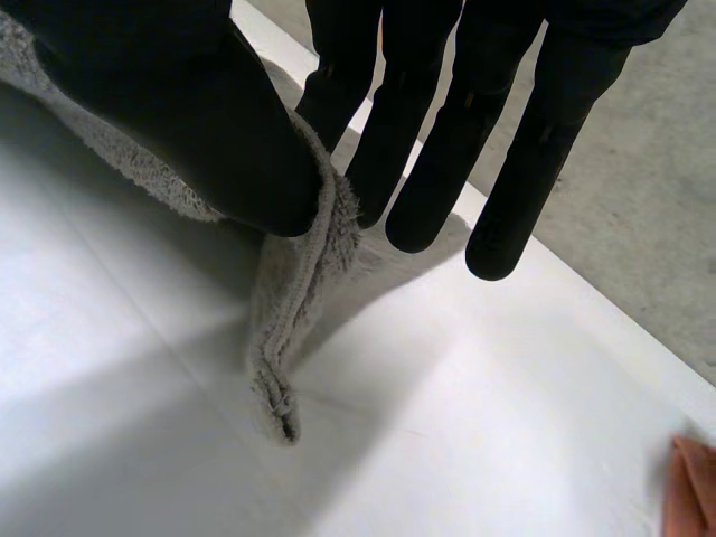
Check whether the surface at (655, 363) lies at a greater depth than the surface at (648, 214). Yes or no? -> no
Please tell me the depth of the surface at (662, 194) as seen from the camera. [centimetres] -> approximately 52.6 cm
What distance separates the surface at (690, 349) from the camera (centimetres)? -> approximately 54.3 cm
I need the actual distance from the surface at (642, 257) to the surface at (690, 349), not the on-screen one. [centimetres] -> approximately 12.7 cm
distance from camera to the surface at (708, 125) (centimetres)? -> approximately 49.0 cm
